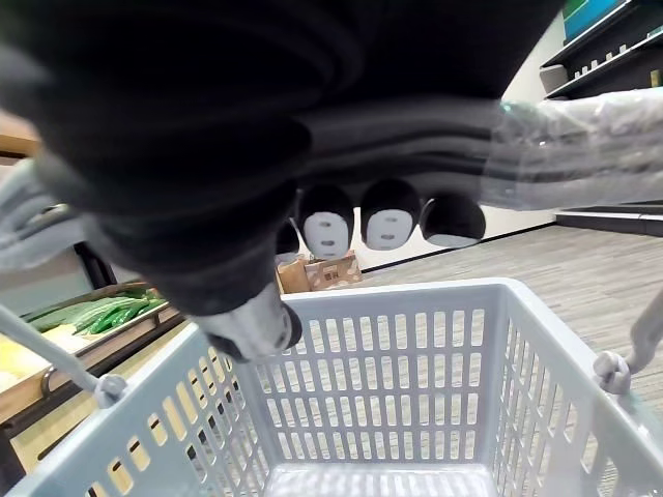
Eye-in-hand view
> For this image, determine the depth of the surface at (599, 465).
~11.6 centimetres
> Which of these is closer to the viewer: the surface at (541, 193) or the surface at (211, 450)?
The surface at (541, 193)
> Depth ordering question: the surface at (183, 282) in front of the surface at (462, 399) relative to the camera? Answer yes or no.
Yes
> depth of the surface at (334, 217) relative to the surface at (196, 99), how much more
~4.2 centimetres
